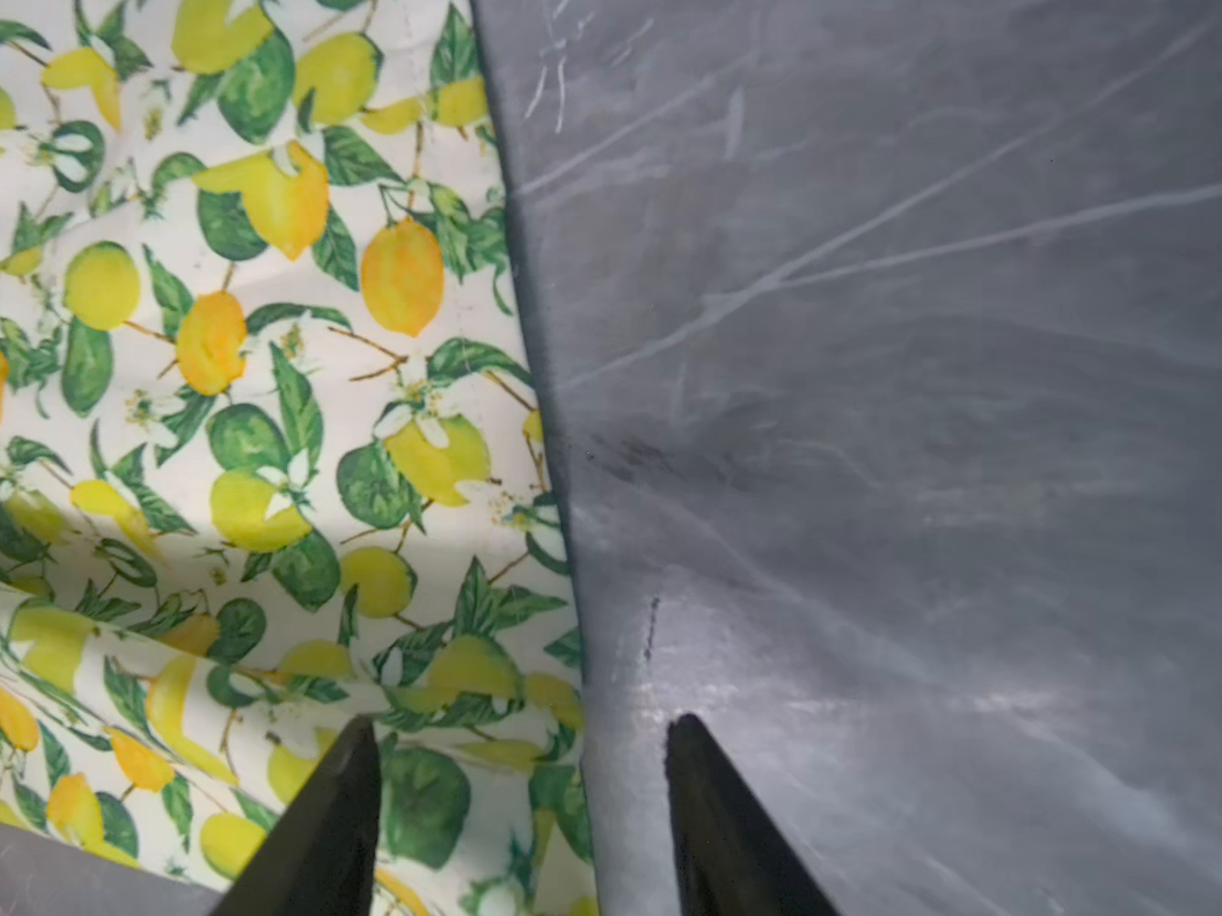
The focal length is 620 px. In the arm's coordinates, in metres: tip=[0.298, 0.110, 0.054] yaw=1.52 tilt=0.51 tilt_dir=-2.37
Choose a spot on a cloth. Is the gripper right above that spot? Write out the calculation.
Cloth: at (82, 178)
Where the gripper would land: (592, 617)
Offset right in the image ≈ -0.131 m
Offset up in the image ≈ 0.093 m
Image right, in the arm's axes = (cos(yaw), sin(yaw)) = (cos(1.52), sin(1.52)) = (0.051, 0.999)
Image up, in the arm's axes = (-sin(yaw), cos(yaw)) = (-0.999, 0.051)
Move = offset right × image right + offset up × image up = -0.131 × (0.051, 0.999) + 0.093 × (-0.999, 0.051) = (-0.100, -0.126) m
Target = tip + move = (0.298, 0.110) + (-0.100, -0.126) = (0.198, -0.016) m
Distance to move = √((-0.100)² + (-0.126)²) = 0.161 m
Lined up (within 0.02 m)? 0.161 ≥ 0.02, so no
